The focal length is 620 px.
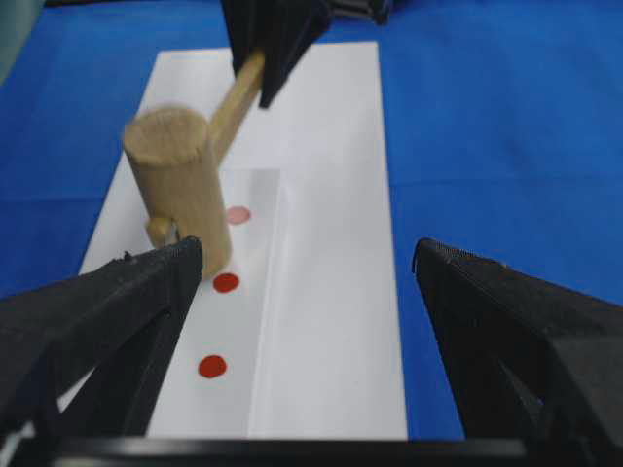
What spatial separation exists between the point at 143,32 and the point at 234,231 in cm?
34.4

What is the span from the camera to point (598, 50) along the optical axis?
57.1 centimetres

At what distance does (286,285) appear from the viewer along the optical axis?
1.347ft

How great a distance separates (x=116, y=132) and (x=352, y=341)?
299mm

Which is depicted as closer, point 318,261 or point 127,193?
point 318,261

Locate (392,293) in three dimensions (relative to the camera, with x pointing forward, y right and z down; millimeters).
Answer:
(399, 59, 41)

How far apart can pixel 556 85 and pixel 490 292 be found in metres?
0.486

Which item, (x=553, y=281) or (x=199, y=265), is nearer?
(x=199, y=265)

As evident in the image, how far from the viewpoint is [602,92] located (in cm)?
52.7

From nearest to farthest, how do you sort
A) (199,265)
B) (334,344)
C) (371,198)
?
(199,265) → (334,344) → (371,198)

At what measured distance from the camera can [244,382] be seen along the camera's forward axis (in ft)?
1.116

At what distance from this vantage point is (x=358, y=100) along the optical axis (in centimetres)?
54.6

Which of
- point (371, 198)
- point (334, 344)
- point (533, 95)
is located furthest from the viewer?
point (533, 95)

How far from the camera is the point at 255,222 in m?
0.425

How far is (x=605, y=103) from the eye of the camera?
0.518 meters

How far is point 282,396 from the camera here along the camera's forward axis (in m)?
0.355

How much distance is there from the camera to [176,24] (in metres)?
0.669

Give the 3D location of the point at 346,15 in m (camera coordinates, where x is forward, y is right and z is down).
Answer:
(0.647, 0.047, -0.225)

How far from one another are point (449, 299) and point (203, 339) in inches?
9.74

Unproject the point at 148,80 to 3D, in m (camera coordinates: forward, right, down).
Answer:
(0.599, -0.148, -0.145)

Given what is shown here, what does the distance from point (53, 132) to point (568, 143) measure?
43.7 cm

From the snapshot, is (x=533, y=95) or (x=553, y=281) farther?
(x=533, y=95)

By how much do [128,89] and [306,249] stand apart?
275 mm
